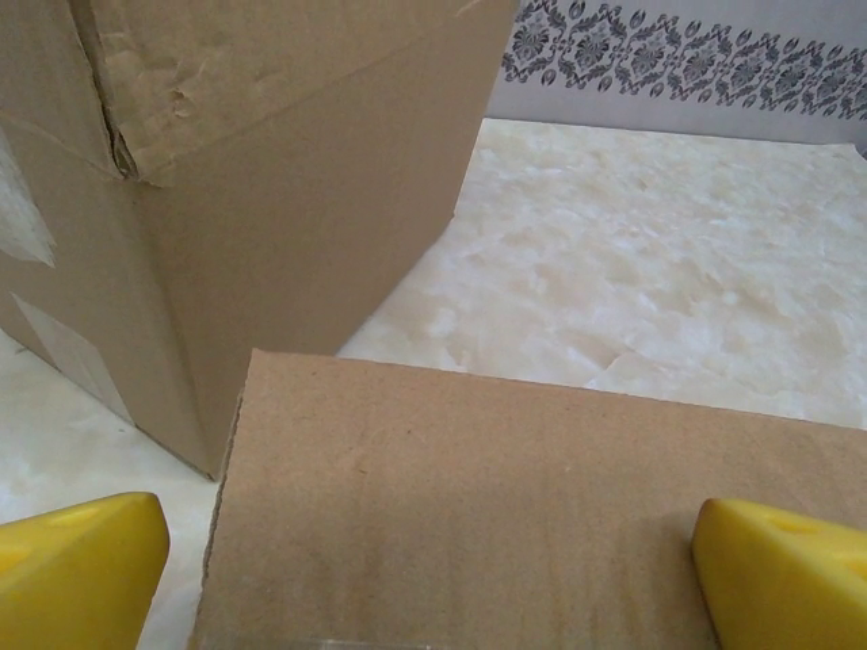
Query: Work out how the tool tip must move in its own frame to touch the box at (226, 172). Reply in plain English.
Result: 49 millimeters to the left, 50 millimeters up and 62 millimeters forward in the hand's frame.
